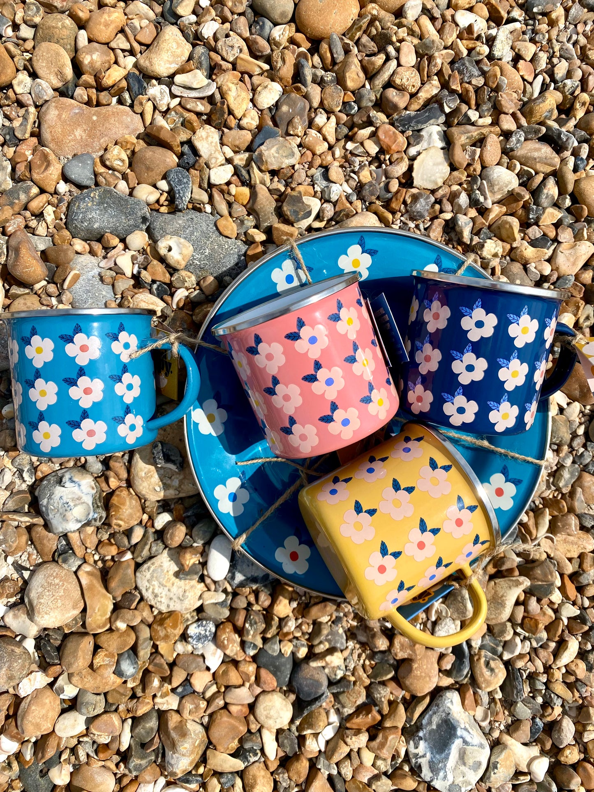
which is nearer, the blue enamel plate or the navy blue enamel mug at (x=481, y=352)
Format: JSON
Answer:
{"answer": "navy blue enamel mug"}
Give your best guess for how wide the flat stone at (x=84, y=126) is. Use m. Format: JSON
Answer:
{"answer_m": 0.066}
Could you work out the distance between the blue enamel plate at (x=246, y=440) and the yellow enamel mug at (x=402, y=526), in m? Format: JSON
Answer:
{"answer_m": 0.110}
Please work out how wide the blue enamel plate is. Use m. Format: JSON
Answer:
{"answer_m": 0.218}
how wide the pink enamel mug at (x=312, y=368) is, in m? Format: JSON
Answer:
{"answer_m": 0.085}
